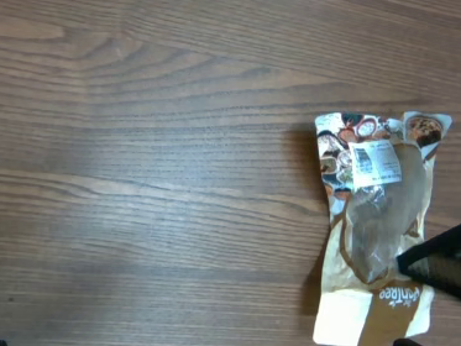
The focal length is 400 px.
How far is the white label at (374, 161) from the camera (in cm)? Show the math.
Actual span: about 4.0 cm
Endpoints: (372, 141), (378, 183)
Span in pixels = sqrt((378 - 372)^2 + (183 - 141)^2) = 42 px
Depth = focal length * actual span / span in pixels = 400 * 4.0 / 42 = 38.1 cm
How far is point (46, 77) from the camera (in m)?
0.328
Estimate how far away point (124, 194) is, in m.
0.343
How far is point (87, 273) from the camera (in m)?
0.335
